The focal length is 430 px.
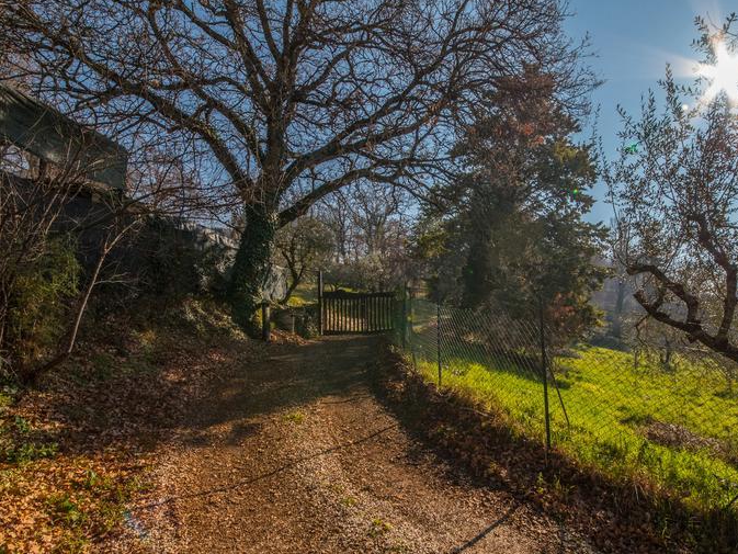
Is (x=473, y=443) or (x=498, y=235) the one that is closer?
(x=473, y=443)

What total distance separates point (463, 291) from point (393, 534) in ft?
43.2

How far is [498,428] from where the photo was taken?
5809 millimetres

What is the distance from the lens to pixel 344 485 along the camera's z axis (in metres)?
5.14

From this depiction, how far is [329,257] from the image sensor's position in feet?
102

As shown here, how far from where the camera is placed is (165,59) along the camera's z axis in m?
8.55

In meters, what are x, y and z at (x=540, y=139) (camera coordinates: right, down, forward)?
(4.72, -3.72, 11.18)

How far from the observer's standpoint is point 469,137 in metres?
10.7

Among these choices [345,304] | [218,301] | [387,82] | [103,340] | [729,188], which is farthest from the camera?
[345,304]

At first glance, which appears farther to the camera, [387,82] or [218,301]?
[218,301]

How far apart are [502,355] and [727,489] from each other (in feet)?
12.7

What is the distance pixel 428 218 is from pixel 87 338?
10776 millimetres

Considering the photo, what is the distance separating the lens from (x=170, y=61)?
8.42 meters

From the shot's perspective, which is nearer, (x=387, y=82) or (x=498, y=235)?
(x=387, y=82)

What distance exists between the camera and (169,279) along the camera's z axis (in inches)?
496

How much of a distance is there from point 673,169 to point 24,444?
912cm

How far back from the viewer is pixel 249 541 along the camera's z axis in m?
4.21

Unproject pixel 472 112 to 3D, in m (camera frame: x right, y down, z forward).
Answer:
(2.70, -4.16, 10.76)

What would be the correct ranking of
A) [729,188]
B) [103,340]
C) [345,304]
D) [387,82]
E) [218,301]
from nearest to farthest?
1. [729,188]
2. [103,340]
3. [387,82]
4. [218,301]
5. [345,304]

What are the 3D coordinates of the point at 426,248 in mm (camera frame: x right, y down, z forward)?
(2639, -1211, 18517)

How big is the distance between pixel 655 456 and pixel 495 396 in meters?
2.54

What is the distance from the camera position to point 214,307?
13.7m

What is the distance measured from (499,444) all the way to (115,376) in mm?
6840
